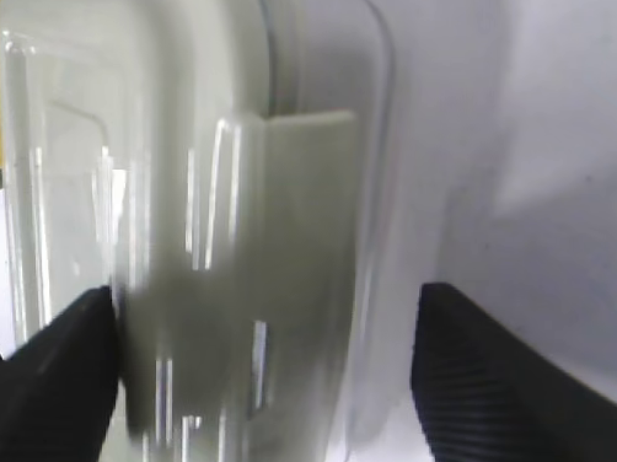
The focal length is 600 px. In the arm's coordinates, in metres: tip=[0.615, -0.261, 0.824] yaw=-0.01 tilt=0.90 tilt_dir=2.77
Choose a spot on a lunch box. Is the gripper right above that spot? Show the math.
Lunch box: pixel (183, 235)
Going straight down, the gripper lands at: (266, 326)
Offset right in the image ≈ 0.013 m, ignoring height (the point only appears left of the landing spot because of the viewpoint)
Offset up in the image ≈ 0.024 m
Image right, in the arm's axes = (cos(yaw), sin(yaw)) = (cos(-0.01), sin(-0.01)) = (1.000, -0.010)
Image up, in the arm's axes = (-sin(yaw), cos(yaw)) = (0.010, 1.000)
Move = offset right × image right + offset up × image up = 0.013 × (1.000, -0.010) + 0.024 × (0.010, 1.000) = (0.013, 0.024) m
New position = tip + move = (0.615, -0.261) + (0.013, 0.024) = (0.628, -0.237) m
Length of the move = √(0.013² + 0.024²) = 0.027 m
Lined up (within 0.02 m)? 0.027 ≥ 0.02, so no
